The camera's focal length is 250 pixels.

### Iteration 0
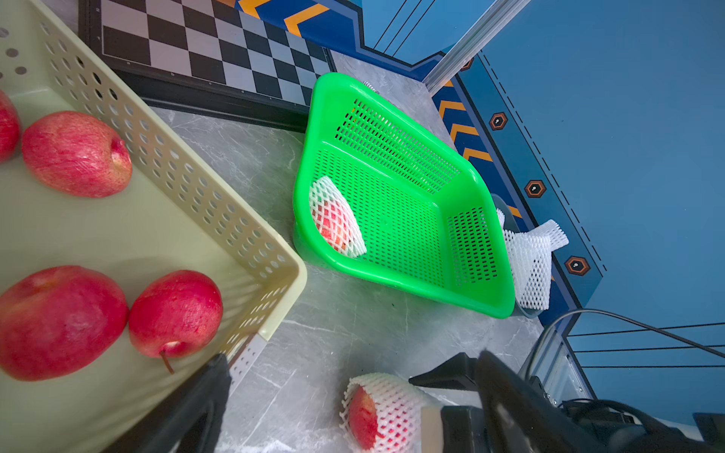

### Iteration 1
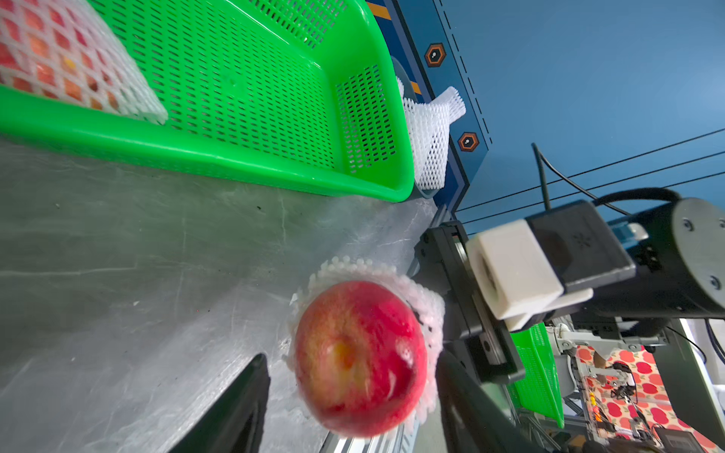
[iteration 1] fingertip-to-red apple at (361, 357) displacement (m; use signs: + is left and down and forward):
[-0.002, -0.004, 0.000]
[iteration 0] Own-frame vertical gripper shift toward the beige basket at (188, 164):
up
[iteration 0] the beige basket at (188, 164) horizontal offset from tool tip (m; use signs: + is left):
0.136
